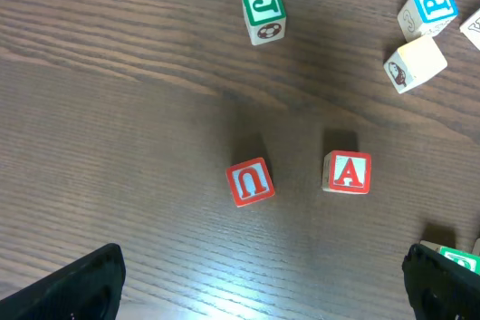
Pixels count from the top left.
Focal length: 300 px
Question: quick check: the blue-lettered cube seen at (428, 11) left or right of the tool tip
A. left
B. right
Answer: B

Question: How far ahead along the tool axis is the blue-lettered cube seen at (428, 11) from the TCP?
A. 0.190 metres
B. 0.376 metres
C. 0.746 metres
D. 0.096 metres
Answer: A

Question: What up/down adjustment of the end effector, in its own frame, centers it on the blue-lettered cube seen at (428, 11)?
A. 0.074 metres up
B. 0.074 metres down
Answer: A

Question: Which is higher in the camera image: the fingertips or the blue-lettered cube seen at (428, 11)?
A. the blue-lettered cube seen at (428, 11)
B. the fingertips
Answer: A

